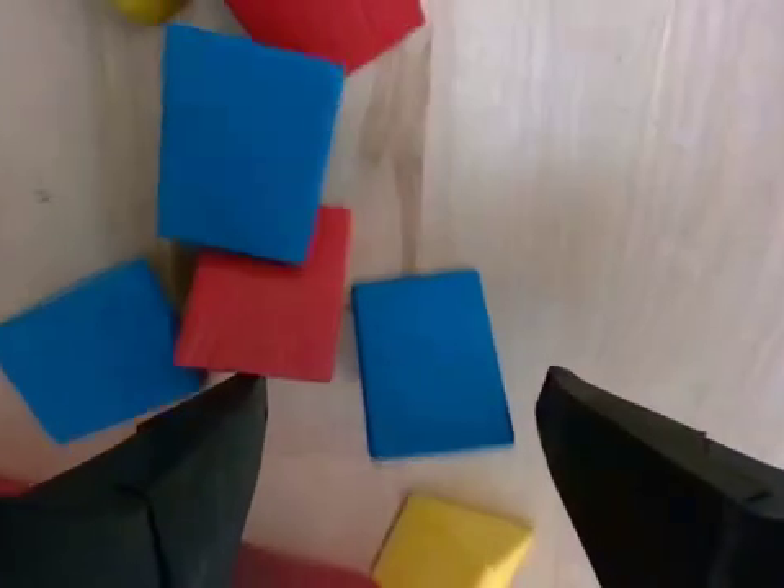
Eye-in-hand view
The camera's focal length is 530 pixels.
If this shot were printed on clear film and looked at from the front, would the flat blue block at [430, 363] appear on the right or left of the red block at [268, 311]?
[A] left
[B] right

[B]

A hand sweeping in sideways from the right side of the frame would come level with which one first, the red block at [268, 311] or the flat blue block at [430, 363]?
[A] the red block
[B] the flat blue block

[B]

